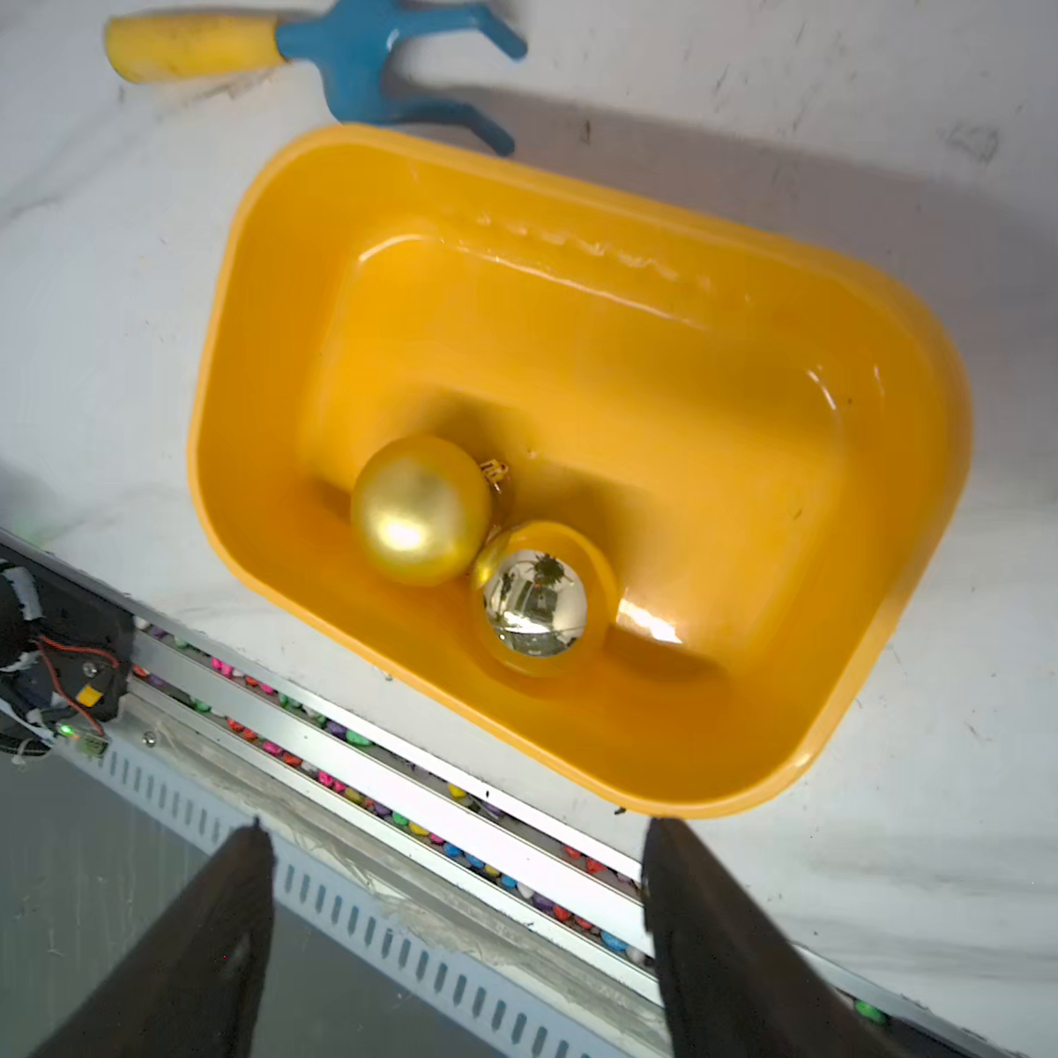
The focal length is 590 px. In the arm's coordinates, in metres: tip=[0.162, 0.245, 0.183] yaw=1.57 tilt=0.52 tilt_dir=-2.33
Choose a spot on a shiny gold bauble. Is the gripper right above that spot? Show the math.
Shiny gold bauble: pixel (535, 599)
Spot straight below the gripper: (602, 618)
Gap right in the image ≈ -0.024 m
Gap up in the image ≈ 0.006 m
Image right, in the arm's axes = (cos(yaw), sin(yaw)) = (cos(1.57), sin(1.57)) = (0.001, 1.000)
Image up, in the arm's axes = (-sin(yaw), cos(yaw)) = (-1.000, 0.001)
Move = gap right × image right + gap up × image up = -0.024 × (0.001, 1.000) + 0.006 × (-1.000, 0.001) = (-0.006, -0.024) m
New position = tip + move = (0.162, 0.245) + (-0.006, -0.024) = (0.156, 0.221) m
Distance to move = √((-0.006)² + (-0.024)²) = 0.025 m
Lined up (within 0.02 m)? 0.025 ≥ 0.02, so no
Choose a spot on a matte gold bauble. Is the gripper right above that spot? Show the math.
Matte gold bauble: pixel (419, 508)
Spot straight below the gripper: (602, 618)
Gap right in the image ≈ -0.071 m
Gap up in the image ≈ 0.037 m
Image right, in the arm's axes = (cos(yaw), sin(yaw)) = (cos(1.57), sin(1.57)) = (0.001, 1.000)
Image up, in the arm's axes = (-sin(yaw), cos(yaw)) = (-1.000, 0.001)
Move = gap right × image right + gap up × image up = -0.071 × (0.001, 1.000) + 0.037 × (-1.000, 0.001) = (-0.037, -0.071) m
New position = tip + move = (0.162, 0.245) + (-0.037, -0.071) = (0.125, 0.174) m
Distance to move = √((-0.037)² + (-0.071)²) = 0.080 m
Lined up (within 0.02 m)? 0.080 ≥ 0.02, so no
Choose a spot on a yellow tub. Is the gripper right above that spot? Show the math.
Yellow tub: pixel (900, 301)
Spot straight below the gripper: (602, 618)
Gap right in the image ≈ 0.079 m
Gap up in the image ≈ 0.096 m
Image right, in the arm's axes = (cos(yaw), sin(yaw)) = (cos(1.57), sin(1.57)) = (0.001, 1.000)
Image up, in the arm's axes = (-sin(yaw), cos(yaw)) = (-1.000, 0.001)
Move = gap right × image right + gap up × image up = 0.079 × (0.001, 1.000) + 0.096 × (-1.000, 0.001) = (-0.096, 0.079) m
New position = tip + move = (0.162, 0.245) + (-0.096, 0.079) = (0.066, 0.324) m
Distance to move = √((-0.096)² + 0.079²) = 0.124 m
Lined up (within 0.02 m)? 0.124 ≥ 0.02, so no
